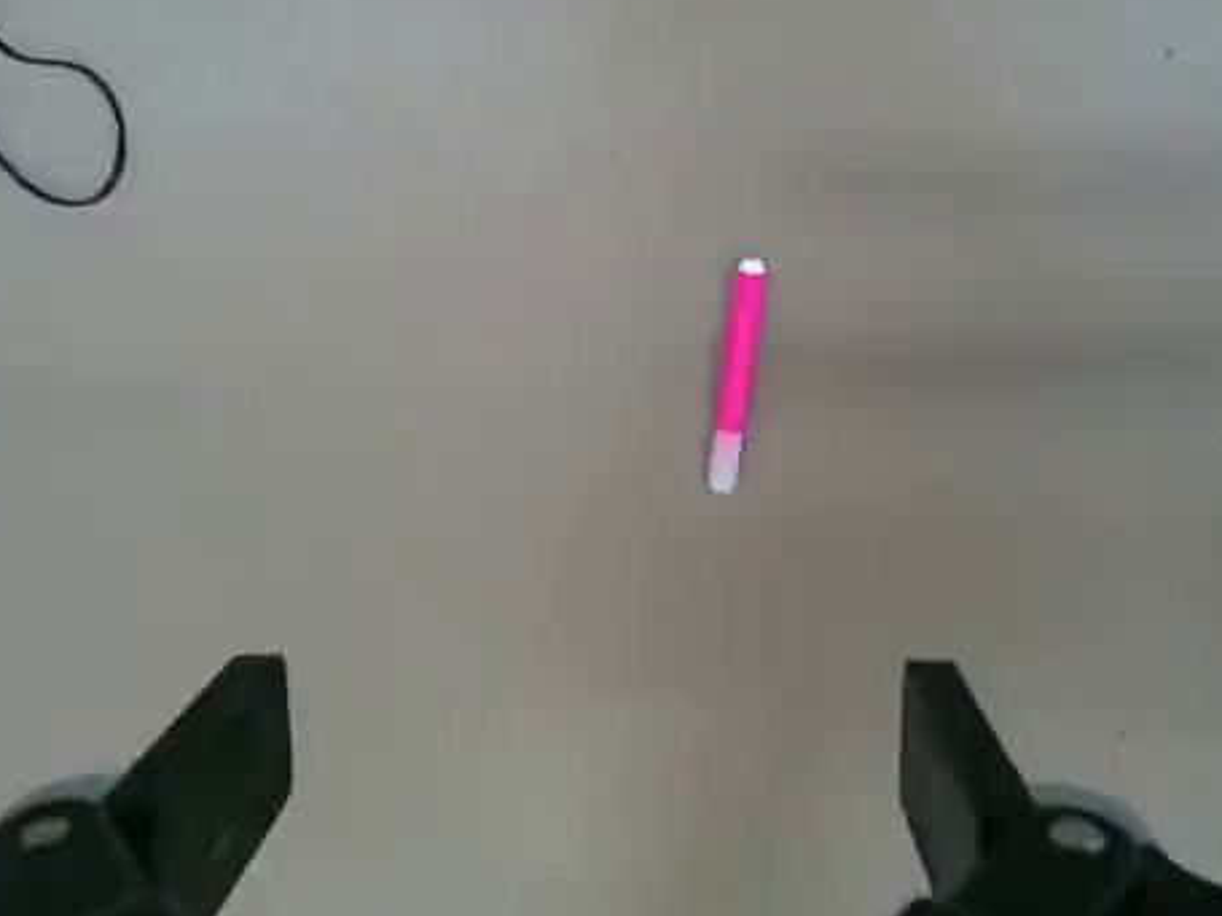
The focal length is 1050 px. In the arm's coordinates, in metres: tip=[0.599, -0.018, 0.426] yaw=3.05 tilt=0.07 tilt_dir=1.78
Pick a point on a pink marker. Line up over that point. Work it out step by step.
Pink marker: at (750, 275)
Spot straight below the gripper: (640, 282)
Offset right in the image ≈ 0.061 m
Offset up in the image ≈ 0.004 m
Image right, in the arm's axes = (cos(yaw), sin(yaw)) = (cos(3.05), sin(3.05)) = (-0.996, 0.091)
Image up, in the arm's axes = (-sin(yaw), cos(yaw)) = (-0.091, -0.996)
Move = offset right · image right + offset up · image up = 0.061 · (-0.996, 0.091) + 0.004 · (-0.091, -0.996) = (-0.061, 0.002) m
New position = tip + move = (0.599, -0.018) + (-0.061, 0.002) = (0.538, -0.016) m
Length of the move = √((-0.061)² + 0.002²) = 0.061 m
Lined up to begin with (within 0.02 m)? 0.061 ≥ 0.02, so no
